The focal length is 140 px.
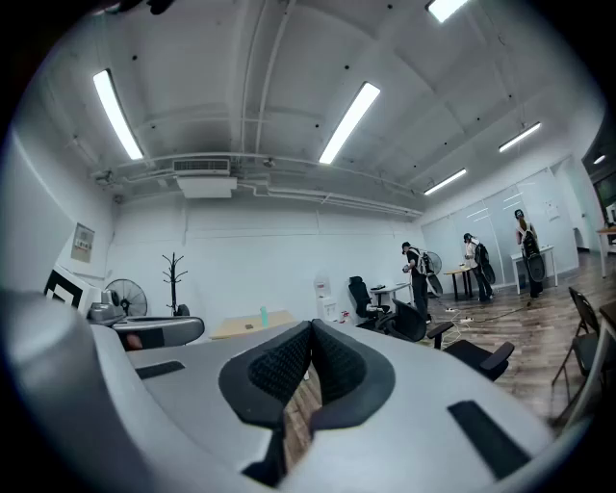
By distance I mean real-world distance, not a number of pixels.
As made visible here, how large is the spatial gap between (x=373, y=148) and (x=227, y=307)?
5009mm

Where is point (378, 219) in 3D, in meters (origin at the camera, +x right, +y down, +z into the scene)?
(2.485, -0.974, 4.681)

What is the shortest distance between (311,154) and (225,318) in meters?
4.061

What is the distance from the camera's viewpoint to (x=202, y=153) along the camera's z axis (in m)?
1.868

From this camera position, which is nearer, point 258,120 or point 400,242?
point 258,120

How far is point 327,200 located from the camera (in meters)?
3.478

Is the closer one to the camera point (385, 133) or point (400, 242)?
point (385, 133)

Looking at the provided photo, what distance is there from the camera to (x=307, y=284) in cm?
319.4

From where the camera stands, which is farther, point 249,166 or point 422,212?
point 422,212

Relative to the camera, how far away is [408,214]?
4.648 m

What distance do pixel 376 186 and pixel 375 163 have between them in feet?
3.140

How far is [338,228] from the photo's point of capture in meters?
3.967

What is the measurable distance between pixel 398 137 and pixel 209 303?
18.591ft

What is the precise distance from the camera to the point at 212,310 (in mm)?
2388

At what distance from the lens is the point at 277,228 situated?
338.5 cm

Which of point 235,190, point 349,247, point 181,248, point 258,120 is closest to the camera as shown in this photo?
point 258,120

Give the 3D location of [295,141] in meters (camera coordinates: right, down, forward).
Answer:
(-0.221, -2.350, 2.828)

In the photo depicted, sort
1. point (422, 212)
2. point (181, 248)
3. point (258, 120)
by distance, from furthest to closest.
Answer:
point (422, 212)
point (181, 248)
point (258, 120)

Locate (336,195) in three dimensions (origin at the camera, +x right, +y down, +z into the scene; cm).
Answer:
(70.3, -119.5, 326.2)

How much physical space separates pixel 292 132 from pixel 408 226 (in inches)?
213.28

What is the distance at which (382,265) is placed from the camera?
4.116 metres

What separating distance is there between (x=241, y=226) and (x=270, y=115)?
236.5cm

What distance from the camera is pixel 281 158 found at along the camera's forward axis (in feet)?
7.525
